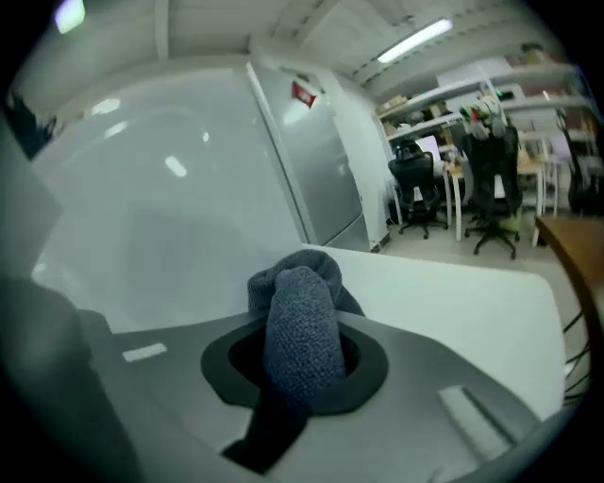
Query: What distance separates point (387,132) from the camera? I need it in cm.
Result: 169.4 cm
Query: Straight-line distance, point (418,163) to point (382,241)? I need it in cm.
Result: 95.5 cm
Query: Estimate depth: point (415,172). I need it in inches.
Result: 43.5 in
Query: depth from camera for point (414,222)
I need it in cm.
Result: 161.4 cm
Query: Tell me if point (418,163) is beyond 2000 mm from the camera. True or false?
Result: False
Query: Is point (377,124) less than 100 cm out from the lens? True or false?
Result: False
